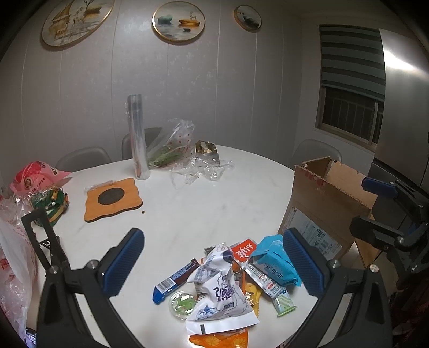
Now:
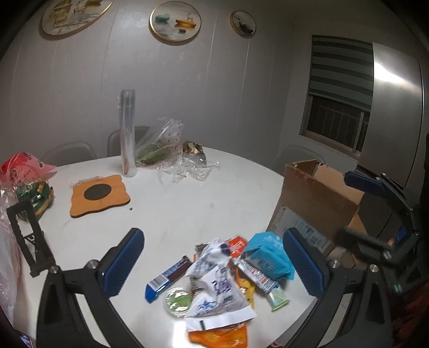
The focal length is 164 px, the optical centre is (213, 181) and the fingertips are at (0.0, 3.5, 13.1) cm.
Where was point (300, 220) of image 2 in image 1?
[311, 222]
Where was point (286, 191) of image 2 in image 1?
[296, 193]
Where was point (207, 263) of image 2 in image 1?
[209, 270]
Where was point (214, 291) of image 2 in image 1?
[215, 297]
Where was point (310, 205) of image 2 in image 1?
[321, 206]
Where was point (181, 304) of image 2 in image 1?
[186, 307]
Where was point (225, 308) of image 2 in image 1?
[225, 314]
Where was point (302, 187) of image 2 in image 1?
[312, 189]
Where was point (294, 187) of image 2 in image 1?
[304, 189]
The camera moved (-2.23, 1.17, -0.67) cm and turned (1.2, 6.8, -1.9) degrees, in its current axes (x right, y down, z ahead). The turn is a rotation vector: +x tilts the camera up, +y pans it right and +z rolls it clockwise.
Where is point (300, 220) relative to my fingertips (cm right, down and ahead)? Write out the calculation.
Match in image 1: (311, 222)
Lens distortion: too large to triangulate
Estimated depth: about 27.2 cm
Right of the camera: about 16.4 cm
Down from the camera: about 7.4 cm
Offset = (right, down, depth) - fingertips = (16.4, 7.4, 27.2) - (0.0, 3.5, 13.1) = (16.4, 3.9, 14.1) cm
Between the fingers? no
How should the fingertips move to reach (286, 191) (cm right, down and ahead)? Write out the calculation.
Match in image 1: (296, 193)
Lens distortion: too large to triangulate
Estimated depth: about 28.8 cm
Right of the camera: about 13.8 cm
Down from the camera: about 2.0 cm
Offset = (right, down, depth) - fingertips = (13.8, 2.0, 28.8) - (0.0, 3.5, 13.1) = (13.8, -1.5, 15.7) cm
Between the fingers? no
